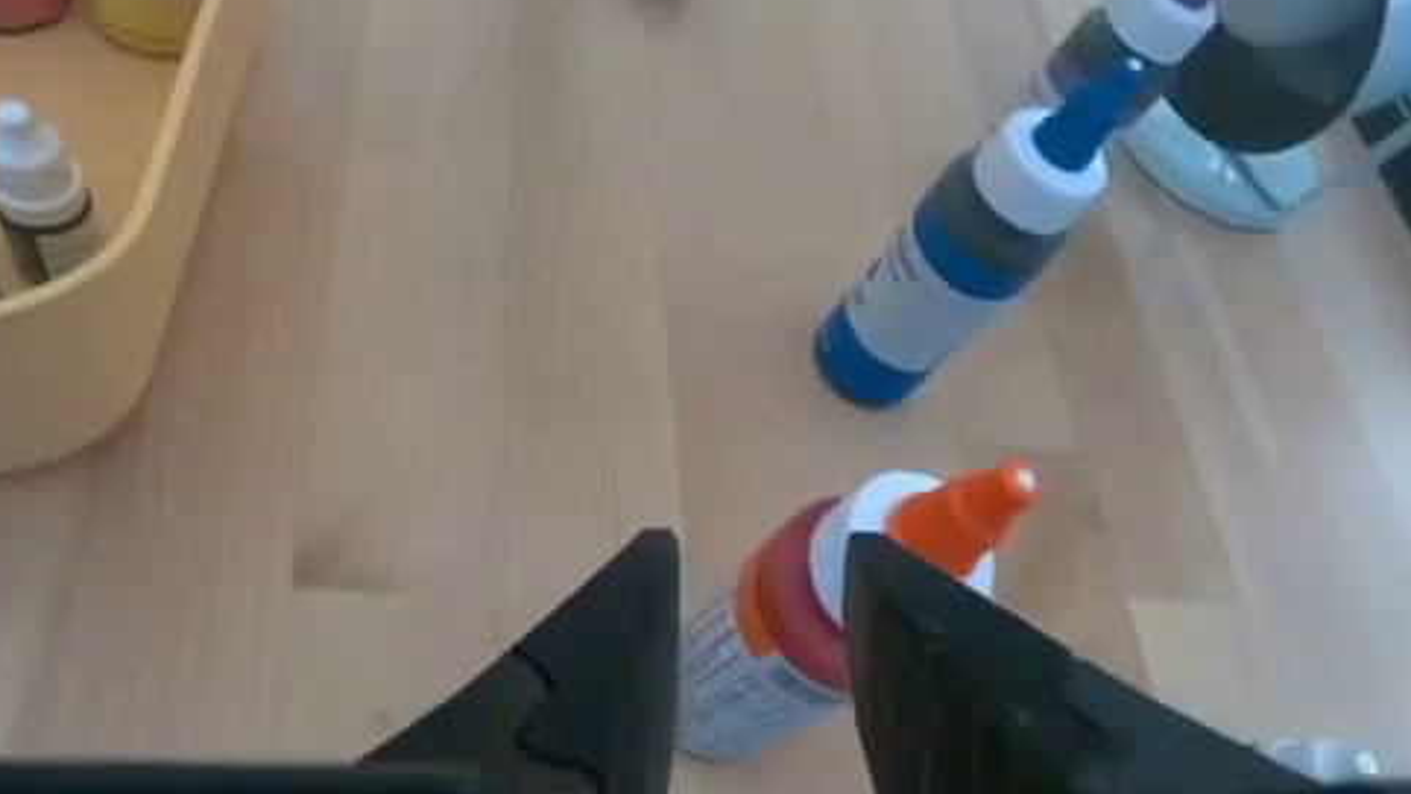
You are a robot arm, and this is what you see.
Question: Would a left-to-right scan of this photo reach the smaller bottle seen at 33,174 before the blue bottle seen at 976,244?
Answer: yes

Question: In a horizontally flipped copy of this image, which side of the smaller bottle seen at 33,174 would the blue bottle seen at 976,244 be on, right or left?
Answer: left

